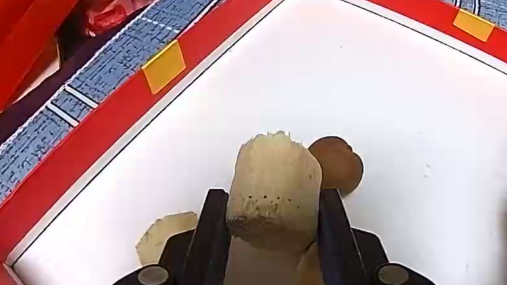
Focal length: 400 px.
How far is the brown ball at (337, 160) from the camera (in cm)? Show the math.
Physical size ≈ 2.4 cm
Opposite edges: (329, 136), (348, 193)
Apparent size = √((348 - 329)² + (193 - 136)²) = 60 px
Distance from the camera = focal length · physical size / apparent size = 400 · 2.4 / 60 = 16.0 cm
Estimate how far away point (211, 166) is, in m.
0.175
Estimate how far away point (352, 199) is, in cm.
16.5
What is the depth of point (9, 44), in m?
0.571
